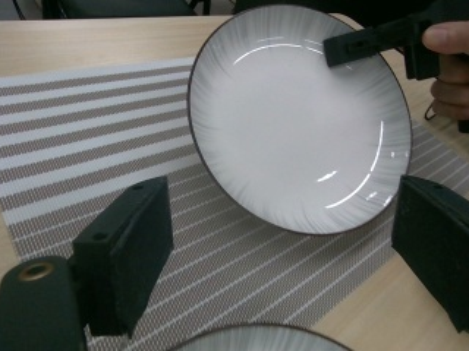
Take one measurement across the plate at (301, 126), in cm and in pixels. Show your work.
Actual span ≈ 18.8 cm
Edges: (211, 36), (387, 205)
Span in pixels = √((387 − 211)² + (205 − 36)²) = 244 px
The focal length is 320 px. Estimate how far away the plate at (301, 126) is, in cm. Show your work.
Distance from the camera = focal length × actual span ÷ span in pixels = 320 × 18.8 ÷ 244 = 24.7 cm
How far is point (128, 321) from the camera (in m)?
0.069
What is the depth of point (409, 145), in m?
0.271
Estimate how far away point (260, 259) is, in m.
0.228
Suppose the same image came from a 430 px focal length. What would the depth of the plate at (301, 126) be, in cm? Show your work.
Distance from the camera = focal length × actual span ÷ span in pixels = 430 × 18.8 ÷ 244 = 33.1 cm
